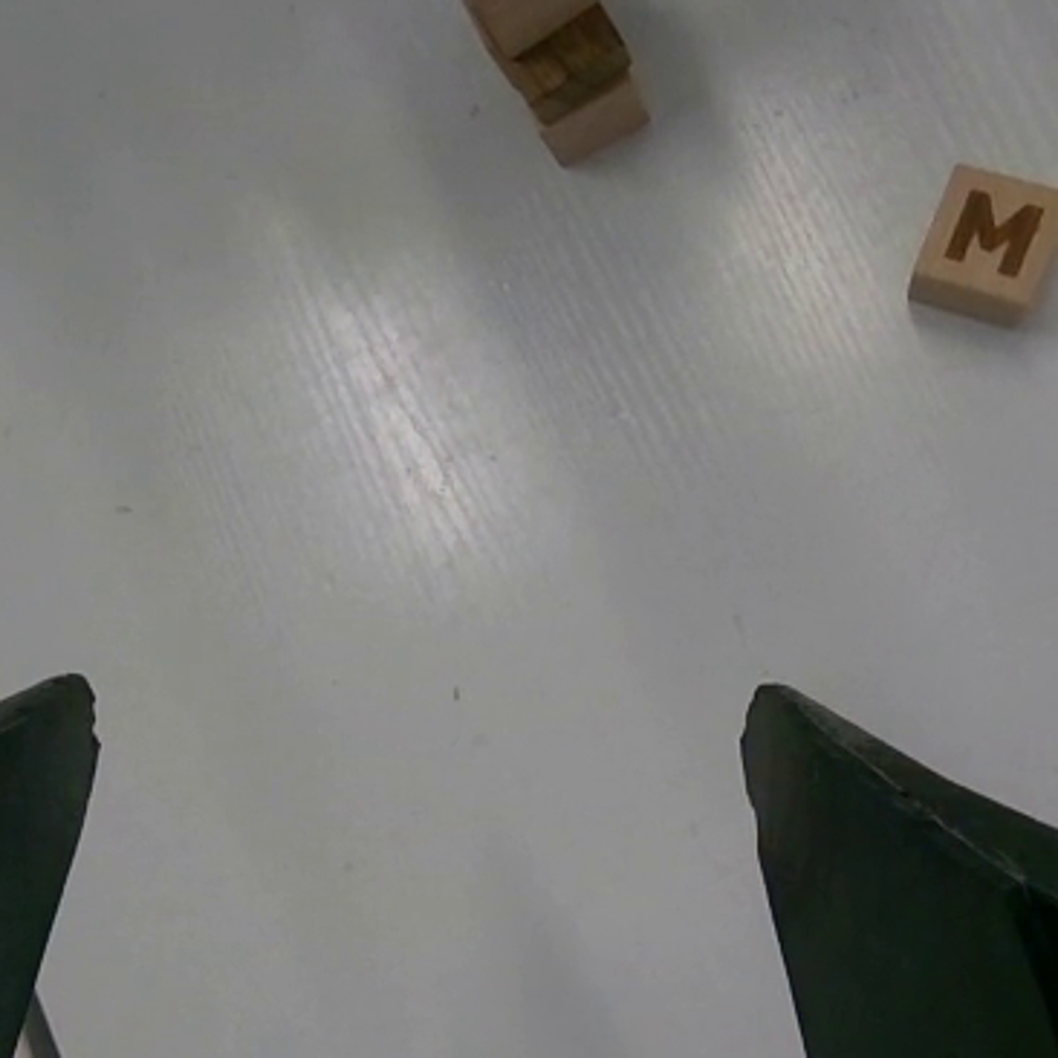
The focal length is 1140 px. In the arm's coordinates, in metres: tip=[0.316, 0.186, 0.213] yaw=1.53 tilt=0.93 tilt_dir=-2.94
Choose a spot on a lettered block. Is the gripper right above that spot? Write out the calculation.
Lettered block: at (992, 241)
Spot straight below the gripper: (657, 641)
Offset right in the picture ≈ 0.090 m
Offset up in the picture ≈ 0.103 m
Picture right, in the arm's axes = (cos(yaw), sin(yaw)) = (cos(1.53), sin(1.53)) = (0.041, 0.999)
Picture up, in the arm's axes = (-sin(yaw), cos(yaw)) = (-0.999, 0.041)
Move = offset right × picture right + offset up × picture up = 0.090 × (0.041, 0.999) + 0.103 × (-0.999, 0.041) = (-0.099, 0.094) m
New position = tip + move = (0.316, 0.186) + (-0.099, 0.094) = (0.217, 0.280) m
Distance to move = √((-0.099)² + 0.094²) = 0.137 m
Lined up (within 0.02 m)? 0.137 ≥ 0.02, so no
